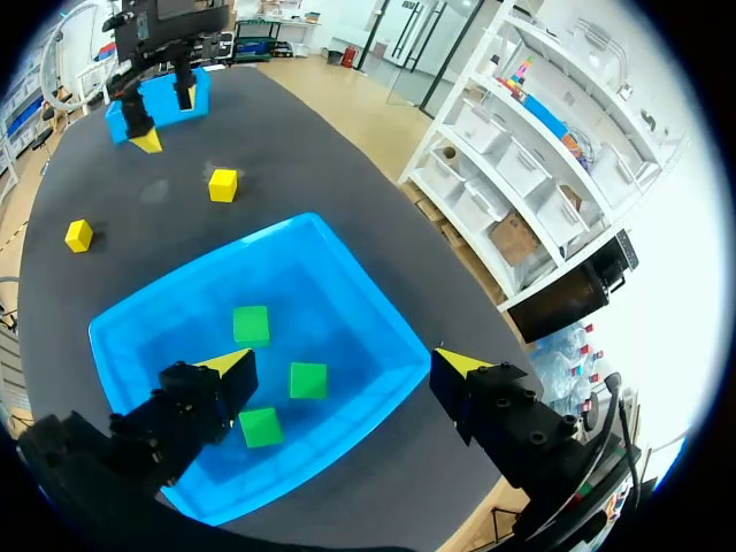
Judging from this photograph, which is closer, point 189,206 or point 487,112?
point 189,206

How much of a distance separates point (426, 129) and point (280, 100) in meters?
2.415

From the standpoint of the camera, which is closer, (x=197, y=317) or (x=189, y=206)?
(x=197, y=317)

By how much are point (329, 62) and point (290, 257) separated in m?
4.044

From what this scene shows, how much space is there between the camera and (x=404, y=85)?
2525mm

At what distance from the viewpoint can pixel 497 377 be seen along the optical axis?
6.8 centimetres

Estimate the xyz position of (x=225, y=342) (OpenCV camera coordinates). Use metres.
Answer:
(-0.121, 0.069, 0.198)

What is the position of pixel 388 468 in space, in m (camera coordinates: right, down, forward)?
(0.034, 0.204, 0.184)

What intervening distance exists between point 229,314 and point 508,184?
1330 millimetres

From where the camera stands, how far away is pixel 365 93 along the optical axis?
2.374m

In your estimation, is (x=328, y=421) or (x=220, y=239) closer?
(x=328, y=421)

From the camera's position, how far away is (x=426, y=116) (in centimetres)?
257.5

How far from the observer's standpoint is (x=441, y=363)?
0.097m

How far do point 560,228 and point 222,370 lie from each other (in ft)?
4.701

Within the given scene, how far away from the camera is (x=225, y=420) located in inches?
2.79

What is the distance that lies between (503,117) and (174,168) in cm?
156.7

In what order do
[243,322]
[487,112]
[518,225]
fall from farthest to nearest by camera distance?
[518,225]
[487,112]
[243,322]

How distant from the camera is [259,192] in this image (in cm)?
29.5

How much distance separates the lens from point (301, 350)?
0.721 feet

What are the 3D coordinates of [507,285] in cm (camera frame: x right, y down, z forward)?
(92.0, 10.1, 125.7)

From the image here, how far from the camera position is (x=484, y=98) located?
1040 millimetres

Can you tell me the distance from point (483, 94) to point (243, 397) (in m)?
1.685

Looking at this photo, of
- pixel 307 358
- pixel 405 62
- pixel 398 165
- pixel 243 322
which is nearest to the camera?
pixel 243 322
